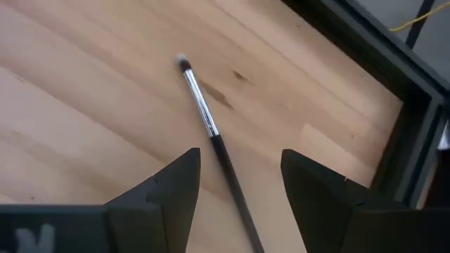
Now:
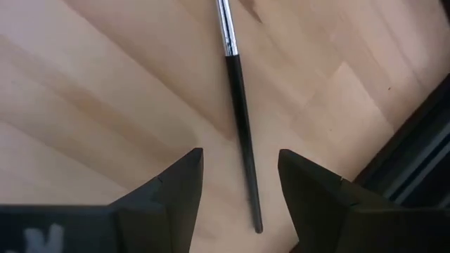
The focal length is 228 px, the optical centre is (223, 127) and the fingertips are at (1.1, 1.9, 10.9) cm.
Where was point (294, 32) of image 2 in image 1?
[260, 110]
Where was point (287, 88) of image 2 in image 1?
[265, 151]
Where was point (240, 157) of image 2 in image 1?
[235, 208]
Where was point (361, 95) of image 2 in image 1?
[329, 145]
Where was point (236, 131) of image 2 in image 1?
[229, 192]
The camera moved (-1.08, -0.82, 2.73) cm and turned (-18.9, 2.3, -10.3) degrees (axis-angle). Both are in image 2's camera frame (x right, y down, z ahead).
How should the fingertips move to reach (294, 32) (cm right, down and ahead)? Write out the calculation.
Same point in image 1: (260, 110)
Lens distortion: small
Corrected for the turn = (260, 110) rotated by (18.9, -2.3, 10.3) degrees = (263, 37)
Parallax in x = 263 - 294 = -31 px
Pixels from centre = 263 - 223 = 40 px
Depth = (focal length × move right - pixels from centre × move ahead) / parallax = (228 × (-1.08) - 40 × 2.73) / (-31) = (-246.24 - 109.2) / (-31) = -355.44 / (-31) = 11.5 cm
Right of the camera = (x - centre x) × depth / focal length = (294 - 223) × 11.5 / 228 = 3.6 cm
Down from the camera = (y - centre y) × depth / focal length = (32 - 127) × 11.5 / 228 = -4.8 cm
From the fingertips = (right, down, depth) - fingertips = (3.6, -4.8, 11.5) - (1.1, 1.9, 10.9) = (2.5, -6.7, 0.6) cm
Between the fingers? no
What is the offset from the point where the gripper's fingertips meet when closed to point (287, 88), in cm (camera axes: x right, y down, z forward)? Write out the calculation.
Same point in image 1: (265, 151)
Lens distortion: small
Corrected for the turn = (265, 151) rotated by (18.9, -2.3, 10.3) degrees = (258, 82)
Parallax in x = 258 - 287 = -29 px
Pixels from centre = 258 - 223 = 35 px
Depth = (focal length × move right - pixels from centre × move ahead) / parallax = (228 × (-1.08) - 35 × 2.73) / (-29) = (-246.24 - 95.55) / (-29) = -341.79 / (-29) = 11.8 cm
Right of the camera = (x - centre x) × depth / focal length = (287 - 223) × 11.8 / 228 = 3.3 cm
Down from the camera = (y - centre y) × depth / focal length = (88 - 127) × 11.8 / 228 = -2.0 cm
From the fingertips = (right, down, depth) - fingertips = (3.3, -2.0, 11.8) - (1.1, 1.9, 10.9) = (2.2, -3.9, 0.9) cm
Between the fingers? no
